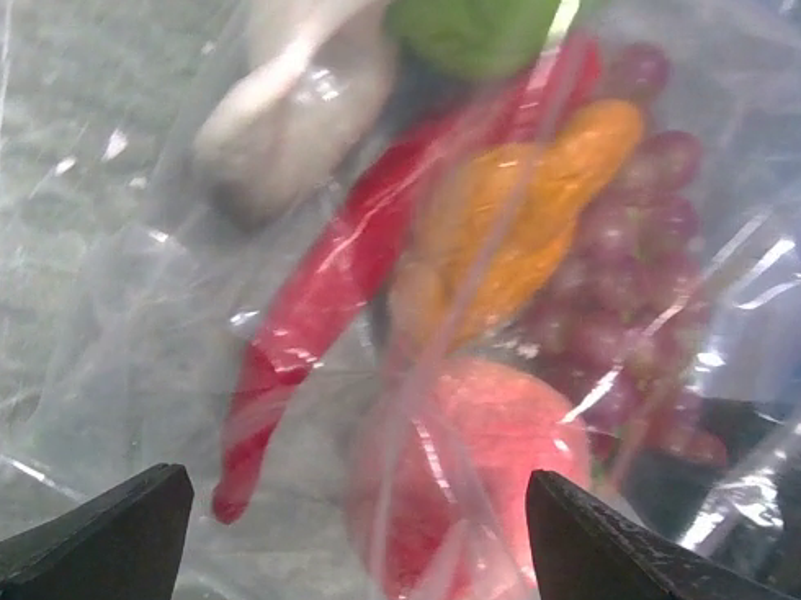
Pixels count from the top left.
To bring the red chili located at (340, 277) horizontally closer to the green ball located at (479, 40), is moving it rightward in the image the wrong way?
no

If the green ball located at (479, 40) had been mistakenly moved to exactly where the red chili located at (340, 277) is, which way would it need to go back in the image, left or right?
right

